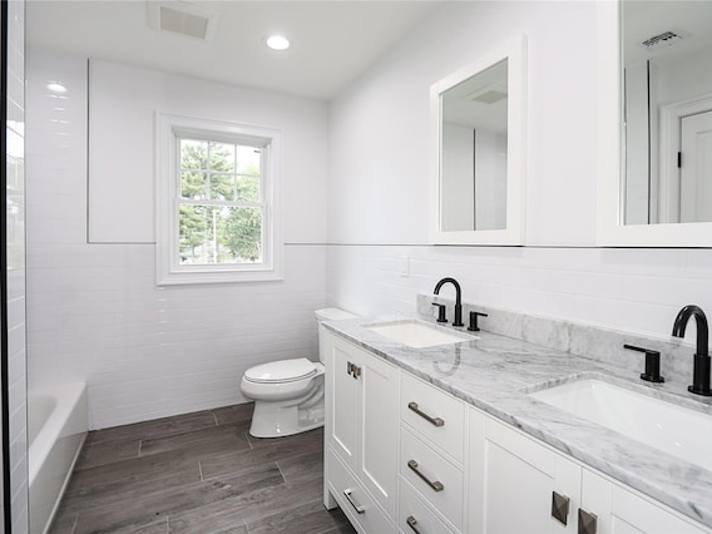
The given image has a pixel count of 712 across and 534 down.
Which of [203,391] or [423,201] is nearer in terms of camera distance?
[423,201]

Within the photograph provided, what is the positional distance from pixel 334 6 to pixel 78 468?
293cm

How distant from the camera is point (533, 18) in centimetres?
160

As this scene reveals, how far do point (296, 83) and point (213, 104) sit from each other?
651 millimetres

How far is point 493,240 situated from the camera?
5.81 feet

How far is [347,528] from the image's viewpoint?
1861 millimetres

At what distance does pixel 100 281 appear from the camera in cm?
283

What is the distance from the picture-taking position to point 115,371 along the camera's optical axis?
2880 millimetres

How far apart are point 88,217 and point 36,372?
1.05 meters

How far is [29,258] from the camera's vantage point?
8.59ft

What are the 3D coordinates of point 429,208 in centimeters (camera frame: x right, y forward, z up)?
(40, 219, 32)

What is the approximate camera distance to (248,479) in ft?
7.33

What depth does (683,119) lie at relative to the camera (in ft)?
3.70

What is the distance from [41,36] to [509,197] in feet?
9.34

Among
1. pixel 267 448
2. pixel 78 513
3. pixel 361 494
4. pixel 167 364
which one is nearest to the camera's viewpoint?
pixel 361 494

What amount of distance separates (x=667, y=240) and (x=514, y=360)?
573mm

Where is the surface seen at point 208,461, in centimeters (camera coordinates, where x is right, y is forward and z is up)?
(-87, 242, -115)

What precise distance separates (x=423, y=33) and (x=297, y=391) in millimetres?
2280

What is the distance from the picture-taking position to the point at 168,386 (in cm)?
304

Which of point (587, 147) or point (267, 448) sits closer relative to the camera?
point (587, 147)

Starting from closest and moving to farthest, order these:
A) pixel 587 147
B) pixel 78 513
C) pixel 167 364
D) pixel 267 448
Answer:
pixel 587 147 → pixel 78 513 → pixel 267 448 → pixel 167 364

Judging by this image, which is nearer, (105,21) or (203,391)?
(105,21)

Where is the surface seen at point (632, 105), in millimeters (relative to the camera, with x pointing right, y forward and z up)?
(867, 1253, 505)
